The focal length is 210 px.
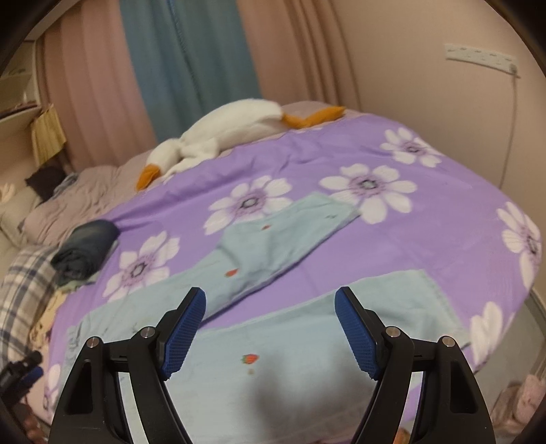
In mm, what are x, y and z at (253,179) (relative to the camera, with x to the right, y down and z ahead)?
(-56, -161, 602)

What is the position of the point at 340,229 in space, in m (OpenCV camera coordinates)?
(0.121, -0.009, 0.365)

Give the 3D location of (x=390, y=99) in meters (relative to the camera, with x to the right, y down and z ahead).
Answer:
(0.756, -0.867, 0.989)

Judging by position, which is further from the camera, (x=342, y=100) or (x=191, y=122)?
(x=342, y=100)

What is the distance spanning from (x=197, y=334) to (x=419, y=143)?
0.83 meters

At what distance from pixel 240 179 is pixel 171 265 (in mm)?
332

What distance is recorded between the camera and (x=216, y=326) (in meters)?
0.27

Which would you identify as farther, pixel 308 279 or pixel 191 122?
pixel 191 122

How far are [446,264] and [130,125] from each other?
5.502 ft

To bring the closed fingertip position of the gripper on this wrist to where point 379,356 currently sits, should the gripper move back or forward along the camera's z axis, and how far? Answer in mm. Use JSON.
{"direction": "back", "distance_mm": 68}

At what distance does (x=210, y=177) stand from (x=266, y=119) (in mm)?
329

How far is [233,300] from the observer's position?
0.29 m

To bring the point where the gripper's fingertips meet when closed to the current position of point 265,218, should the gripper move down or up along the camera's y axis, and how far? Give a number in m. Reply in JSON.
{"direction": "up", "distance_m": 0.071}

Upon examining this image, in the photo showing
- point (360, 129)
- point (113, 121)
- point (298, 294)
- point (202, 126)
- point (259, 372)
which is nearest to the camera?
point (259, 372)

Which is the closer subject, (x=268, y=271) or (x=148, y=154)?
(x=268, y=271)

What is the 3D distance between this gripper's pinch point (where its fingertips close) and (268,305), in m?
0.17

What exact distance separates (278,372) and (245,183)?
20.04 inches

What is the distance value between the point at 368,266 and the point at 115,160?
1623 millimetres

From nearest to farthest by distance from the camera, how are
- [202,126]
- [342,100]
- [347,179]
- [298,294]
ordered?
[298,294], [347,179], [202,126], [342,100]

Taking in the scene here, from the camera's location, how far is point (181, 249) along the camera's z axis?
439 mm

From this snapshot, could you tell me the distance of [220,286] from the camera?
0.937 ft

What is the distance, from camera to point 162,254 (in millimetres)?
441

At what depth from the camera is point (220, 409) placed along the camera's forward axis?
0.17m

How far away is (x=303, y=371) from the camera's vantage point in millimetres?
198

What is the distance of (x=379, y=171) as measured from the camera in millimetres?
482

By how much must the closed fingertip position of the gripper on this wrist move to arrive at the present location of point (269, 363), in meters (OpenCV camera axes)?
(-0.005, 0.114, 0.085)

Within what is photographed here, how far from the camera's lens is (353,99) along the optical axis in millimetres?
1257
